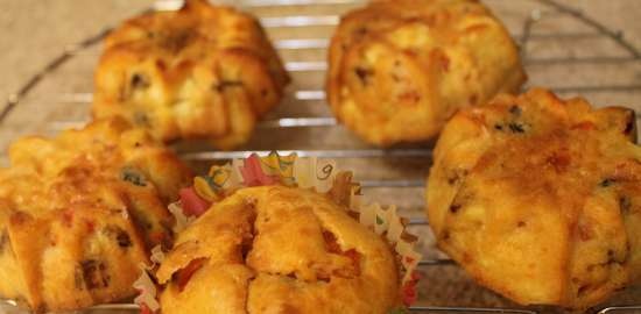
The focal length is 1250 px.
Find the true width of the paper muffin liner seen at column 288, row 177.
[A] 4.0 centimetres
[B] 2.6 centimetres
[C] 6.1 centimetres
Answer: C
